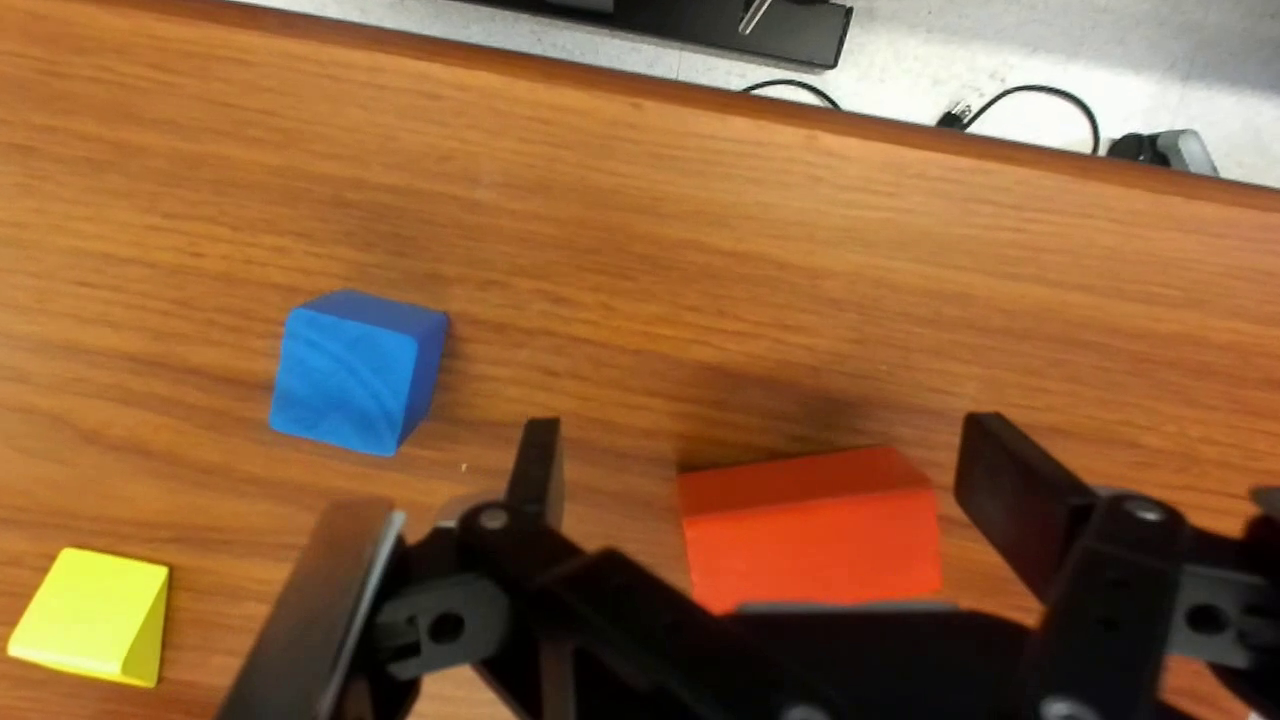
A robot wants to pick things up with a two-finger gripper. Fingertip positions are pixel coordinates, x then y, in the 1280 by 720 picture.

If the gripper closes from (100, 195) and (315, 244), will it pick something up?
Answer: No

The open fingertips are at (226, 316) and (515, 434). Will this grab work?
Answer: Yes

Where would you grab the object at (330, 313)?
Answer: [[274, 335], [478, 387]]

